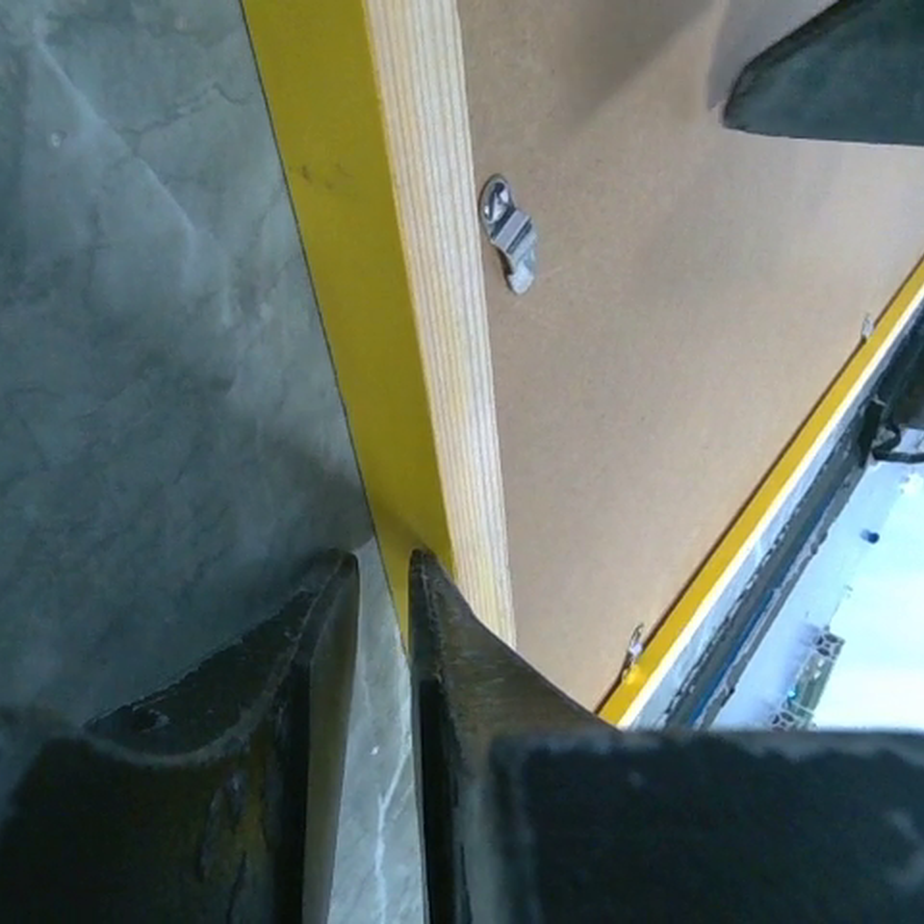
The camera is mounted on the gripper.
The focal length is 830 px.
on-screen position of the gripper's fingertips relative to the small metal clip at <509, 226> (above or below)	Below
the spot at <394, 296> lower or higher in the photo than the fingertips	Higher
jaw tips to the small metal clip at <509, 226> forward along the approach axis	3.7 cm
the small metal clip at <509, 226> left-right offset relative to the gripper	Right 2.1 cm
